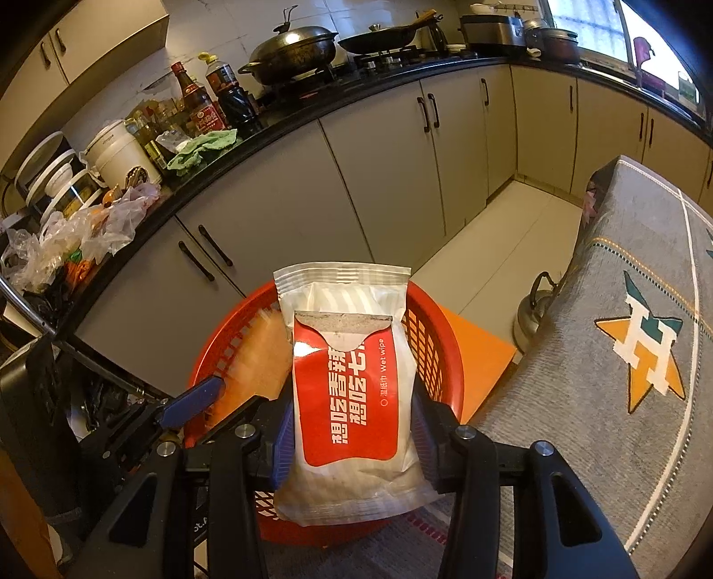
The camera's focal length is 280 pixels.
Give a pixel on the wet-wipe pack, and its distance along the optical axis in cm. Answer in JSON. -> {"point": [352, 388], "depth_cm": 10.1}
Straight-line distance, the spot at pixel (520, 239) to the spot at pixel (295, 119) (cm)? Answer in JSON. -> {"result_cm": 107.5}
Say how far the spot at pixel (407, 527) is from the spot at pixel (533, 132). In cm, please. Answer in JSON. -> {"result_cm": 163.5}
